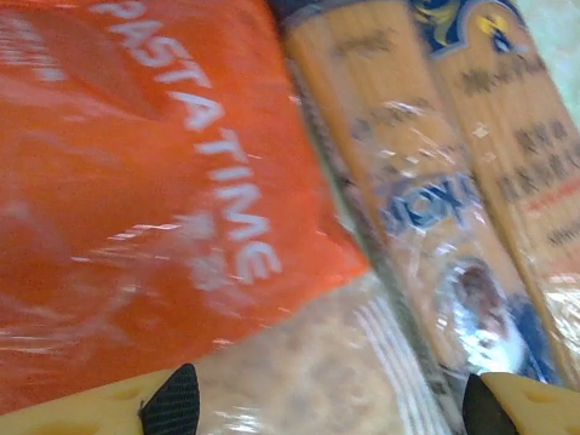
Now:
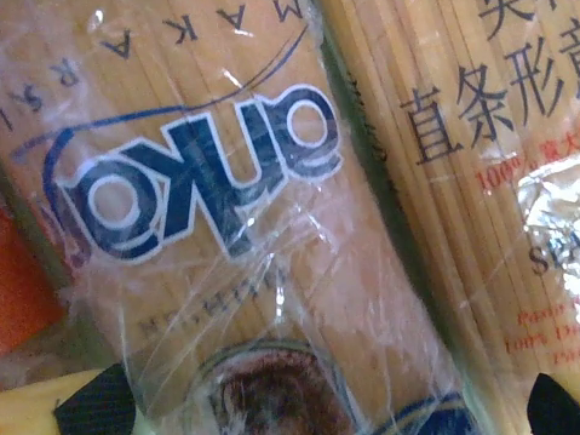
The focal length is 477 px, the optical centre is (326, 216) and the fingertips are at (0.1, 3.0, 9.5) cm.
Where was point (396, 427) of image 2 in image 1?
[516, 303]
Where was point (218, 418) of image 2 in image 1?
[455, 290]
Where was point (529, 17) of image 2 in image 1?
[538, 153]
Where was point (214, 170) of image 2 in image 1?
[454, 196]
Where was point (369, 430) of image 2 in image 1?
[507, 301]
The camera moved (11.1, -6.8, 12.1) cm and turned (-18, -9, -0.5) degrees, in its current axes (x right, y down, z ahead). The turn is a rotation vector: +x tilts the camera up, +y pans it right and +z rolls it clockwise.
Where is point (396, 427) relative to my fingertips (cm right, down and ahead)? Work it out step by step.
Same point in image 1: (516, 303)
Lens distortion: small
With the camera's turn undone = (516, 303) rotated by (18, 9, 0.5) degrees = (608, 155)
Parallax in y = 155 - 427 = -272 px
Pixels from centre = 155 - 216 = -61 px
Depth = (focal length · move down - pixels from centre · move ahead) / parallax = (477 · (-6.8) - (-61) · 12.1) / (-272) = (-3243.6 - (-738.1)) / (-272) = -2505.5 / (-272) = 9.2 cm
Right of the camera = (x - centre x) · depth / focal length = (396 - 326) · 9.2 / 477 = 1.4 cm
Down from the camera = (y - centre y) · depth / focal length = (427 - 216) · 9.2 / 477 = 4.1 cm
Offset = (right, down, depth) - fingertips = (1.4, 4.1, 9.2) - (0.1, 3.0, 9.5) = (1.3, 1.1, -0.3) cm
Between the fingers? yes
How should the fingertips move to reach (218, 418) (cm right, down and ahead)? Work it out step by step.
Same point in image 1: (455, 290)
Lens distortion: small
With the camera's turn undone = (455, 290) rotated by (18, 9, 0.5) degrees = (540, 140)
Parallax in x = 540 - 218 = 322 px
Pixels from centre = 540 - 326 = 214 px
Depth = (focal length · move right - pixels from centre · move ahead) / parallax = (477 · 11.1 - 214 · 12.1) / 322 = (5294.7 - 2589.4) / 322 = 2705.3 / 322 = 8.4 cm
Right of the camera = (x - centre x) · depth / focal length = (218 - 326) · 8.4 / 477 = -1.9 cm
Down from the camera = (y - centre y) · depth / focal length = (418 - 216) · 8.4 / 477 = 3.6 cm
Offset = (right, down, depth) - fingertips = (-1.9, 3.6, 8.4) - (0.1, 3.0, 9.5) = (-2.0, 0.6, -1.1) cm
Between the fingers? maybe
